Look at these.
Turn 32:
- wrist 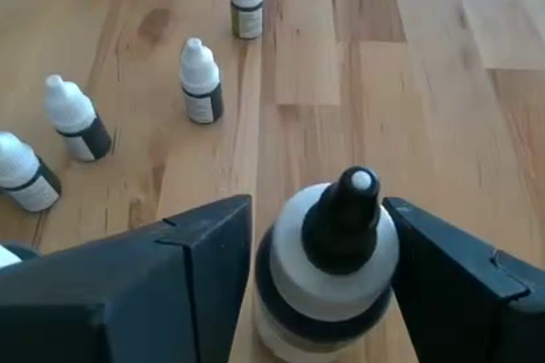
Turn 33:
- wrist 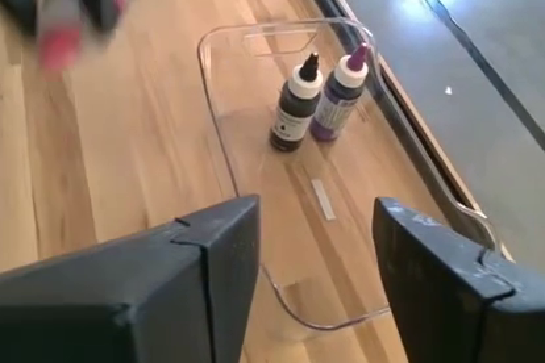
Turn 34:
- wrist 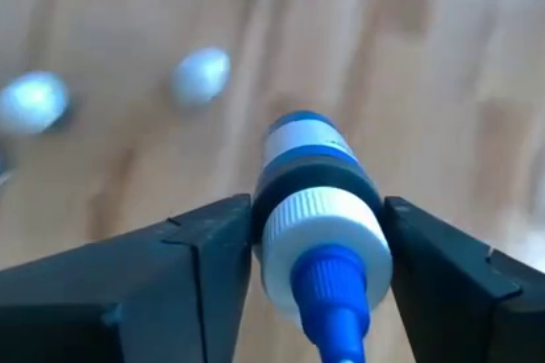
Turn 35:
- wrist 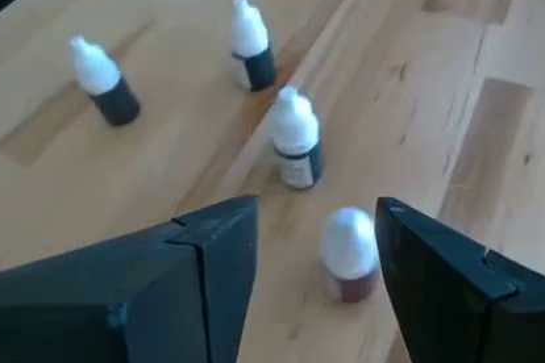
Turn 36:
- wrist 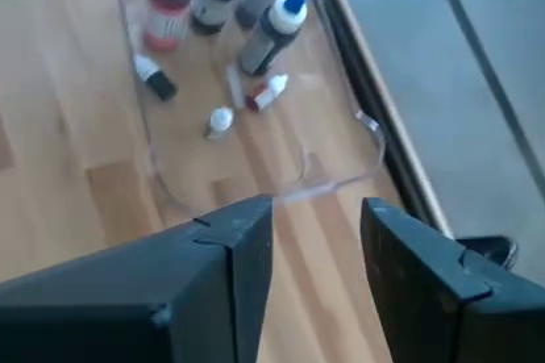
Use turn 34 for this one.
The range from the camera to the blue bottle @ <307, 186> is 0.095 m.
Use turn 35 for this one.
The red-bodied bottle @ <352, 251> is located 0.026 m from the end effector's fingertips.
